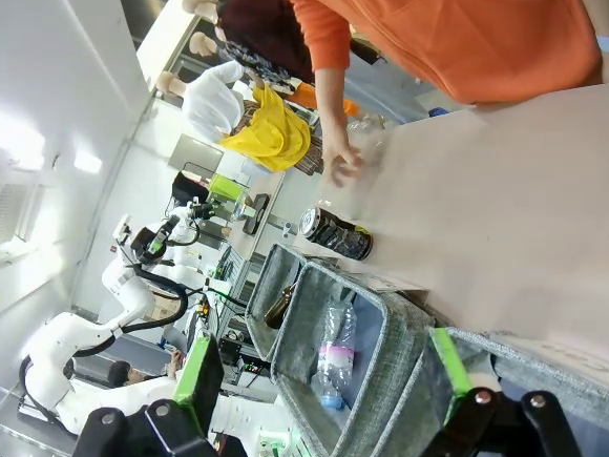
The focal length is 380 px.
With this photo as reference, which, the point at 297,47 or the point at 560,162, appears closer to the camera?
the point at 560,162

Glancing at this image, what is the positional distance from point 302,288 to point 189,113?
2061 millimetres

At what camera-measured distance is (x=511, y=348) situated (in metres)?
0.246

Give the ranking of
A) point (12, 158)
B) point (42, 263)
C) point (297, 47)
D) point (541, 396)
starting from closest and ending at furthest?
point (541, 396) → point (297, 47) → point (12, 158) → point (42, 263)

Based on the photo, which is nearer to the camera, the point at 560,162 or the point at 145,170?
the point at 560,162

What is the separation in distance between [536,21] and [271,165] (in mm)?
2374

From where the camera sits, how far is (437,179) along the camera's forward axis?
57.6 centimetres

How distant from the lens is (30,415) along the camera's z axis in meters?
2.220

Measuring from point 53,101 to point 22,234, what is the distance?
1143 mm

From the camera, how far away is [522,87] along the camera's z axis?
0.423m

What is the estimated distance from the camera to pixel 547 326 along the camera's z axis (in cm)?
30.2

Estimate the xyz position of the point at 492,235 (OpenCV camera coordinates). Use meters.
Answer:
(0.226, 0.008, 0.420)

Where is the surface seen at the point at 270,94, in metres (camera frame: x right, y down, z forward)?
(-0.234, -0.915, 2.479)

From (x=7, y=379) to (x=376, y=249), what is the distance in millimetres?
3739

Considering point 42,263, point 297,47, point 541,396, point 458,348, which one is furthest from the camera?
point 42,263

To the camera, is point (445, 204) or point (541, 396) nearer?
point (541, 396)

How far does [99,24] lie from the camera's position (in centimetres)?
259.9

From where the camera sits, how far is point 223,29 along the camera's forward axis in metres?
1.766

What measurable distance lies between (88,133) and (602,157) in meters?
4.190

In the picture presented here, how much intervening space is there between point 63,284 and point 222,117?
3.283 metres

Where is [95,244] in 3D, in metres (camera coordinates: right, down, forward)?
(-2.987, 0.203, 4.869)

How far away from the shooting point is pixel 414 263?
21.73 inches

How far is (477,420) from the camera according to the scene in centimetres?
8.6
